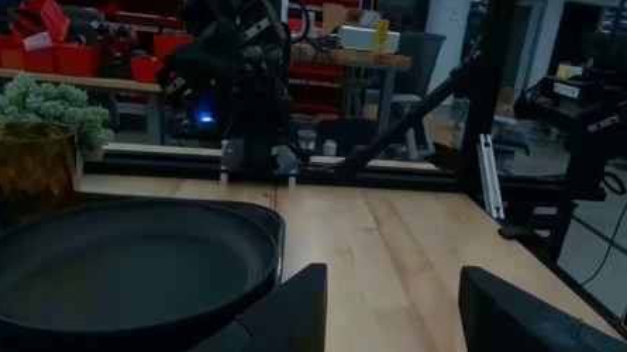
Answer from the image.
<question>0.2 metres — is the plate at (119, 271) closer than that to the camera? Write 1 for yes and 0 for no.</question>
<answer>0</answer>
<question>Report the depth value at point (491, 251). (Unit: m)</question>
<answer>About 0.6 metres from the camera.</answer>
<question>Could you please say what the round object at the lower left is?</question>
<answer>A dark, shallow, round pan or plate.</answer>
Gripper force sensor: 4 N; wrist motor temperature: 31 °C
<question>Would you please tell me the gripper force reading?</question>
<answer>The gripper force reading is 4 N.</answer>
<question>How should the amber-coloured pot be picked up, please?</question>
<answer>Grip it gently and keep it upright.</answer>
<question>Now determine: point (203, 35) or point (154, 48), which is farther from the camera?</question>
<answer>point (154, 48)</answer>
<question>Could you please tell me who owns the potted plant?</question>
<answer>Sorry, I can't tell from the photo who owns it.</answer>
